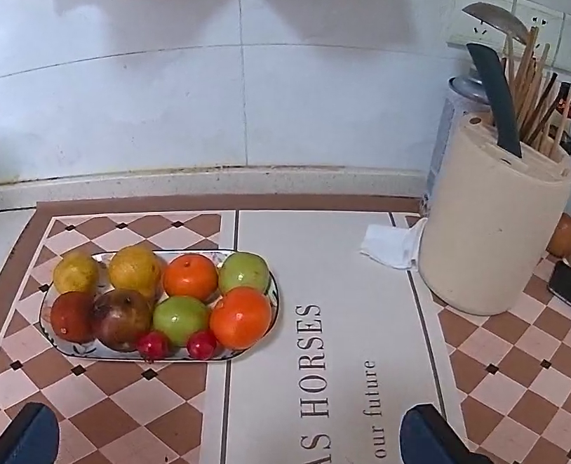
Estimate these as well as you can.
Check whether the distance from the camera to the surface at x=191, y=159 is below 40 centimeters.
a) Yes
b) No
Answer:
b)
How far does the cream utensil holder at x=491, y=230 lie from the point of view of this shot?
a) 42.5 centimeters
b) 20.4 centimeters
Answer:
a)
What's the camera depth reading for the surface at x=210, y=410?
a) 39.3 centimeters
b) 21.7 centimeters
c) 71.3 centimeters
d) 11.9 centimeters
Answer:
a)
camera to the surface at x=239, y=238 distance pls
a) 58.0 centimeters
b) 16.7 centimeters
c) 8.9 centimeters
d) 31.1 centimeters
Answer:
a)
